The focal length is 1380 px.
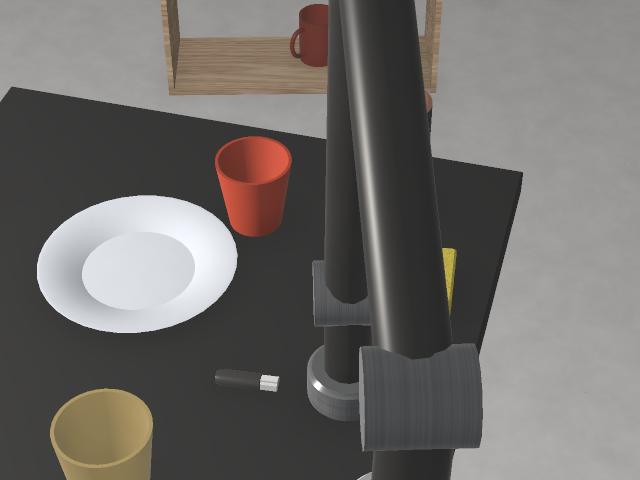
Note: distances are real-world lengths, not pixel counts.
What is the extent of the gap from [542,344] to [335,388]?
4.167 feet

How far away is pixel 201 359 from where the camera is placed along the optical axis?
4.033 ft

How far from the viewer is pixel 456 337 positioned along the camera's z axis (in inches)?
49.14

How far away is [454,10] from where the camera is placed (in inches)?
123.43

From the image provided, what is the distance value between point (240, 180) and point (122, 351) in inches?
8.87

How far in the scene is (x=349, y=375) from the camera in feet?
3.79

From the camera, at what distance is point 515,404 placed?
227.2cm

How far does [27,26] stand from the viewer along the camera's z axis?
3092 mm

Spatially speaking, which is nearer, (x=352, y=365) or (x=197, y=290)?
(x=352, y=365)

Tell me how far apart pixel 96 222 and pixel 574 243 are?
139.6 cm

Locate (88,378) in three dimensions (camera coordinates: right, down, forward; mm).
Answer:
(-204, 122, 1213)

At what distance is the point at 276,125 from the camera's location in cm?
282.4

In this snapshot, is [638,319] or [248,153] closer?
[248,153]

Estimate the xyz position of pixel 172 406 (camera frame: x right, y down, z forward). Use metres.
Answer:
(-0.127, 0.143, 1.189)

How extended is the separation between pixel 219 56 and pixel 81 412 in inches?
78.06

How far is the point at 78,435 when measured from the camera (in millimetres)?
1082

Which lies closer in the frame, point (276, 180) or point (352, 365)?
point (352, 365)
